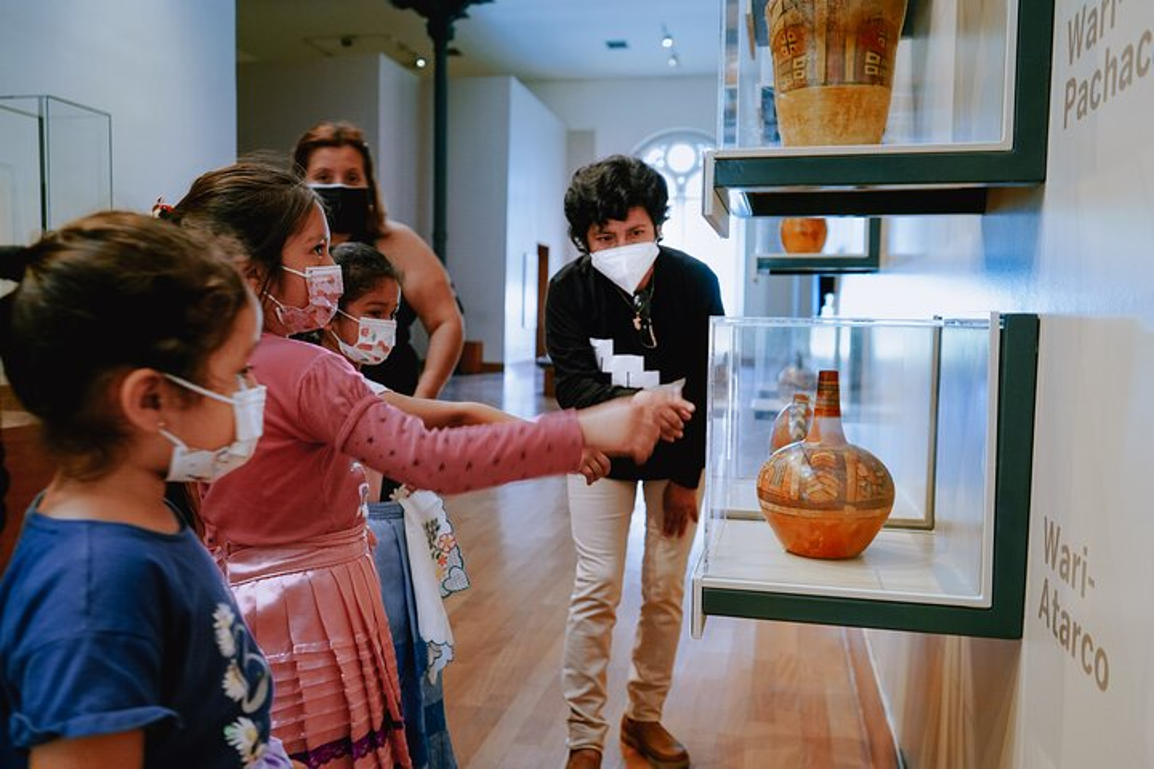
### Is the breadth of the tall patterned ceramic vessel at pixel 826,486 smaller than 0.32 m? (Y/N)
Y

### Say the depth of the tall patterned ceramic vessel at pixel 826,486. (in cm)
about 220.8 cm

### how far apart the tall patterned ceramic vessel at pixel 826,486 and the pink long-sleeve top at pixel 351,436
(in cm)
about 68.5 cm

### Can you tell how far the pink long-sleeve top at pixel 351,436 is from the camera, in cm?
about 197.1 cm

